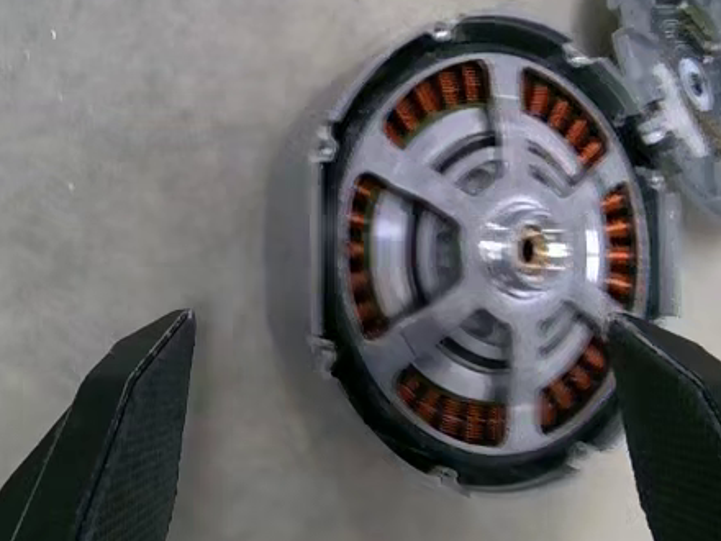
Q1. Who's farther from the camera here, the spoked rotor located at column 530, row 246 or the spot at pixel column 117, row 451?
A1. The spoked rotor located at column 530, row 246.

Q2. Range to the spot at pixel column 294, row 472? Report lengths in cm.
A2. About 12.3 cm.

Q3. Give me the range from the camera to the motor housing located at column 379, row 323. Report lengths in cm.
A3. About 11.4 cm.

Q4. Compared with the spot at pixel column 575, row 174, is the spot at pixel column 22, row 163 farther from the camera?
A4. No.

